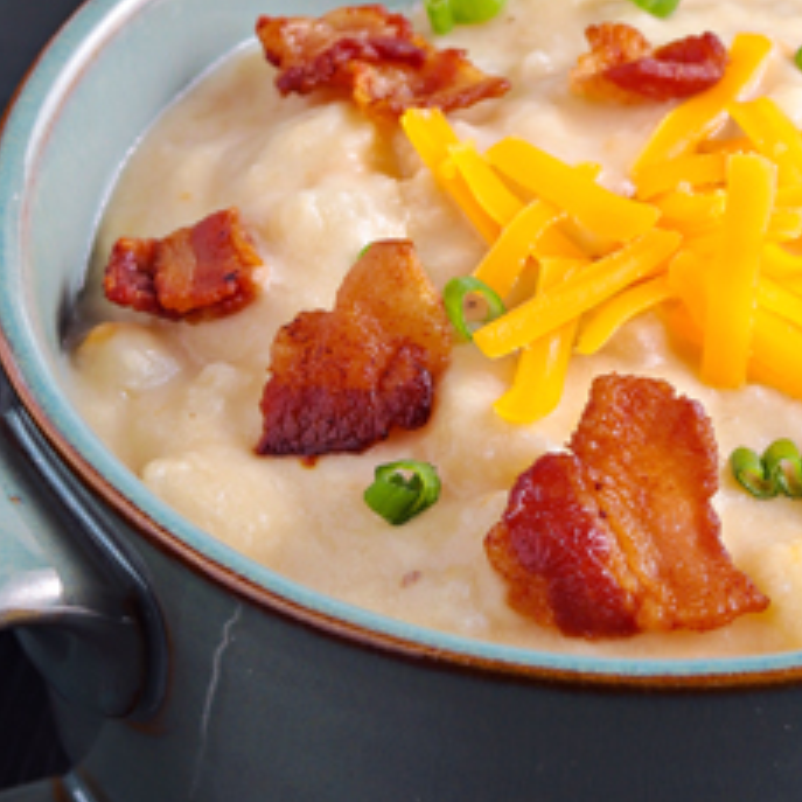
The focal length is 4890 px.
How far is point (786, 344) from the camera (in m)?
0.457
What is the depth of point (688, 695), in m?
0.407
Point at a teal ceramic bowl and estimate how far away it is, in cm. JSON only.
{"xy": [513, 772], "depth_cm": 41.6}
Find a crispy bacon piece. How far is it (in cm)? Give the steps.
Location: (625, 523)
Edges: (597, 635), (656, 376)
Size in the image = sqrt((656 - 597)^2 + (635 - 376)^2) = 266 px
True size: about 2.4 cm
Depth = focal length * true size / size in the image = 4890 * 2.4 / 266 = 44.1 cm
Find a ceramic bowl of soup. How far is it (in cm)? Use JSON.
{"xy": [579, 618], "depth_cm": 43.1}
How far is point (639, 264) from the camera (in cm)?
46.1
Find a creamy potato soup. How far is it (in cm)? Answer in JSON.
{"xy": [660, 306], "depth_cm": 46.2}
